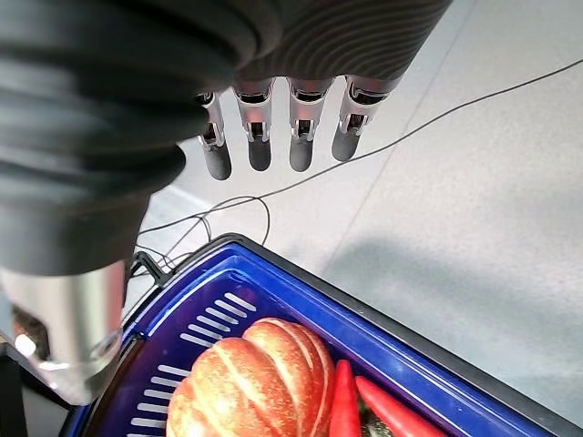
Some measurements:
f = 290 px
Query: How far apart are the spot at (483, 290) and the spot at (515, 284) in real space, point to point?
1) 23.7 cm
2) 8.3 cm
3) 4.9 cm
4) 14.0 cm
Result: 3
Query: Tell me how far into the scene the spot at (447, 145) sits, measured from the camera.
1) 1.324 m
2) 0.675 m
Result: 2
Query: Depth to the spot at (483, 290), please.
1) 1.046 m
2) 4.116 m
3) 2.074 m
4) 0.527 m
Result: 4
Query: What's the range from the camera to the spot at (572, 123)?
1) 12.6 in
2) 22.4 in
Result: 2
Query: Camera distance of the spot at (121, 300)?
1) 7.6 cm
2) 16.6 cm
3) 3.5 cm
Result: 1
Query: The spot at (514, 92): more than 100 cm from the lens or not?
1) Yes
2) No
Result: 2
